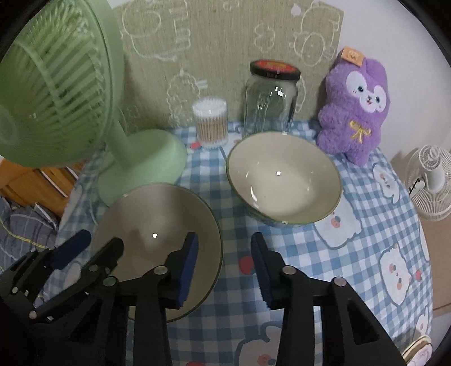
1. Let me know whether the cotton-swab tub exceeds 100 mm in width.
no
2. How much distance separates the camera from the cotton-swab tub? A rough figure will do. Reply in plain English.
In camera coordinates, the cotton-swab tub has a depth of 245 mm.
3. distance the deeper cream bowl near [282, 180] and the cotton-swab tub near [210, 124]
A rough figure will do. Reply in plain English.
Measured in 3D, the distance from the deeper cream bowl to the cotton-swab tub is 133 mm.
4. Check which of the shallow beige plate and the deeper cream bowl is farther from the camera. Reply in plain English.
Of the shallow beige plate and the deeper cream bowl, the one farther from the camera is the deeper cream bowl.
